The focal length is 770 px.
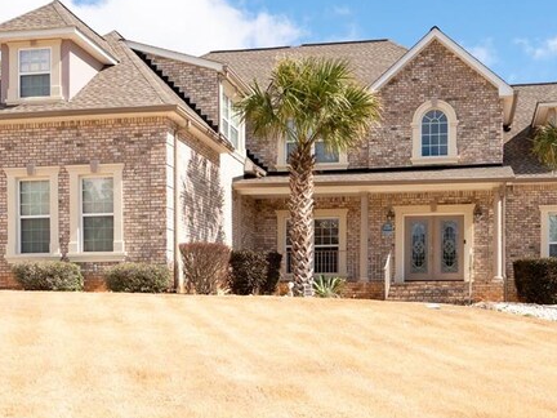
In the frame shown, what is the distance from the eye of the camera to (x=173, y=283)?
703 inches

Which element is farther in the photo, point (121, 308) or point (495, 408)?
point (121, 308)

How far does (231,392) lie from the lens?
9085 millimetres

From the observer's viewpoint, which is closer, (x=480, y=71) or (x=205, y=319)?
(x=205, y=319)

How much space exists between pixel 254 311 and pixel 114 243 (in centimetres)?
477

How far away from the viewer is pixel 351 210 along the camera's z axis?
2356 centimetres

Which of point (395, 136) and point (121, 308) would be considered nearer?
point (121, 308)

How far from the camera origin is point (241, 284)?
19.4 metres

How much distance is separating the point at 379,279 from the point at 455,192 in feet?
11.4

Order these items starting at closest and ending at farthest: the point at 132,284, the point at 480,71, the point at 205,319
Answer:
the point at 205,319 < the point at 132,284 < the point at 480,71

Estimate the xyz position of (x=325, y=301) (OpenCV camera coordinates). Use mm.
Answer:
(1005, 1965, 16427)

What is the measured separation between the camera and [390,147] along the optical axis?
24.0m

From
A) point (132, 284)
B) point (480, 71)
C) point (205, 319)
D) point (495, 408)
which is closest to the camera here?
point (495, 408)

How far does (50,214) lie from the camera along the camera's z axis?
1823 centimetres

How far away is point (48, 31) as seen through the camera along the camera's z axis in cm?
1846

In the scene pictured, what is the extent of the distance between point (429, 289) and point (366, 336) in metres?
9.31

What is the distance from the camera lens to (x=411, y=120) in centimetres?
2391

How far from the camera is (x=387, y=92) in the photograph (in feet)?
79.1

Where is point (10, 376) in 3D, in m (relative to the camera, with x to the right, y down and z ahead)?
(-3.22, 2.01, 9.41)

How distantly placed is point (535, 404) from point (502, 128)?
1525 centimetres

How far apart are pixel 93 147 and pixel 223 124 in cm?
498

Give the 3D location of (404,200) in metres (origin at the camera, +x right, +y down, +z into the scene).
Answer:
(3.81, -0.25, 23.25)

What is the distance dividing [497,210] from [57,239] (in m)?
11.9
